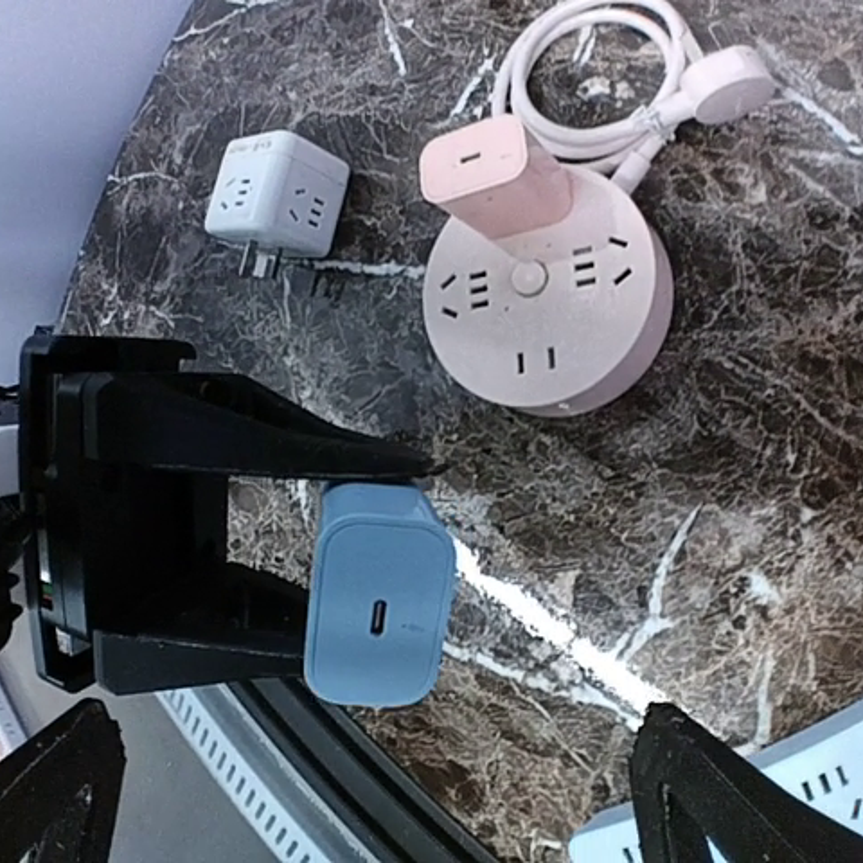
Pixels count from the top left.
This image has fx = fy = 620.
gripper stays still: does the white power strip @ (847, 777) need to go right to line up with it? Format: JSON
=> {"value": false}
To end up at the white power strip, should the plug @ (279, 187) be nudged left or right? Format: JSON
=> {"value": "right"}
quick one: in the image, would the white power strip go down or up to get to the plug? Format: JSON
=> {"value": "up"}
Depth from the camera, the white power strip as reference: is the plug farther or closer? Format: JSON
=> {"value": "farther"}
